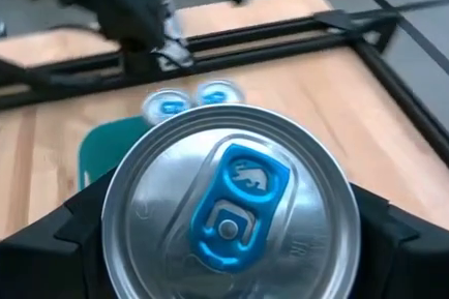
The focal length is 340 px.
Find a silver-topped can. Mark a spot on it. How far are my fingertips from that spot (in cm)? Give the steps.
Where the fingertips would meet: pixel (215, 171), depth ≈ 10.9 cm
Silver-topped can: pixel (233, 221), depth ≈ 7.3 cm
Forward = object depth − fingertip depth = 7.3 − 10.9 = -3.6 cm
Right of the fingertips ≈ 0.0 cm
Down from the fingertips ≈ 0.5 cm
Straight-line distance = √(forward² + right² + down²) = √((-3.6)² + 0.0² + 0.5²) = 3.6 cm
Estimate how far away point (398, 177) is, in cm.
43.0
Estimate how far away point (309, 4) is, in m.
0.68
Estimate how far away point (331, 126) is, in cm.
48.8
